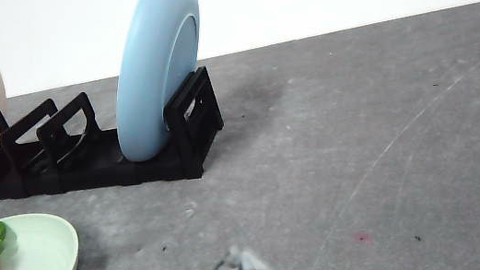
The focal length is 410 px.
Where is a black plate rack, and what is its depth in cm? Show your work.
Location: (61, 163)
Edge pixels: (68, 103), (86, 188)
Size in pixels = √((86 − 68)² + (188 − 103)²) = 87 px
Real size ≈ 10.2 cm
Depth = focal length × real size / size in pixels = 410 × 10.2 / 87 = 48.1 cm
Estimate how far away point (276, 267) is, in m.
0.296
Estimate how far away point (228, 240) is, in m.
0.332
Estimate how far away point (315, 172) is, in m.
0.380
